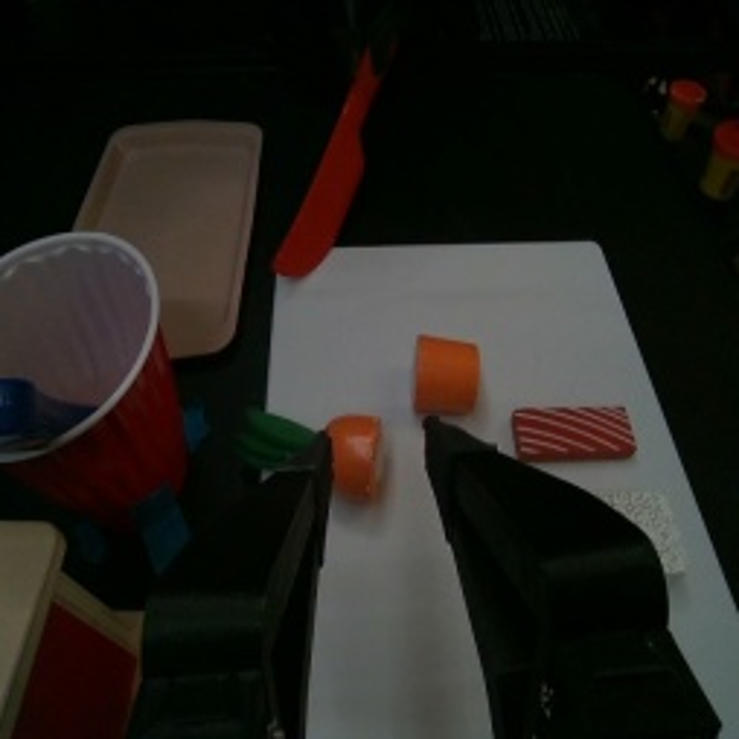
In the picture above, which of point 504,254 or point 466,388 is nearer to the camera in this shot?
point 466,388

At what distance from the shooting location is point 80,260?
242 millimetres

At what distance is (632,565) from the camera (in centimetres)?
7.3

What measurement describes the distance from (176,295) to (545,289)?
302 mm

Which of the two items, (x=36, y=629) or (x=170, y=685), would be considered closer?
(x=170, y=685)

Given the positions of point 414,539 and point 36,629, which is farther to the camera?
point 414,539

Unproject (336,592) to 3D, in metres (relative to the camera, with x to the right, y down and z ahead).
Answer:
(-0.020, 0.098, 0.266)

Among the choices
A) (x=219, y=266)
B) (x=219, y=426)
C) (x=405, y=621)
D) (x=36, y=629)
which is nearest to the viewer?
(x=36, y=629)

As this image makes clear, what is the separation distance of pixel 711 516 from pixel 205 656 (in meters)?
0.33

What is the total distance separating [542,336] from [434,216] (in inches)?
5.07

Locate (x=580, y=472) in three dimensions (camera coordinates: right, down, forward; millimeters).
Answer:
(135, 50, 290)

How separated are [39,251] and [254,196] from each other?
0.674 ft

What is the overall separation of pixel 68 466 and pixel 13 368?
68 mm

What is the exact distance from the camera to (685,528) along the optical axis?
11.12 inches

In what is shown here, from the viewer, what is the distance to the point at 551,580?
0.07 metres

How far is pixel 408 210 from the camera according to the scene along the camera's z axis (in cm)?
41.7

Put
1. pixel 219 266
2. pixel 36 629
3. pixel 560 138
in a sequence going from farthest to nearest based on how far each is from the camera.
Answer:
pixel 560 138 > pixel 219 266 > pixel 36 629

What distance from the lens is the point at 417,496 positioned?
0.29 metres

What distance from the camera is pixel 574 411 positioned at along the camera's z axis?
0.975 ft

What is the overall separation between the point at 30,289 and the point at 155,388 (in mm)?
83

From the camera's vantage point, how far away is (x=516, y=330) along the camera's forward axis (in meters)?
0.35

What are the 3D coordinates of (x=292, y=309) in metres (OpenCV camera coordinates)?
(-0.061, -0.035, 0.361)

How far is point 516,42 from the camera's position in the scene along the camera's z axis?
529 mm
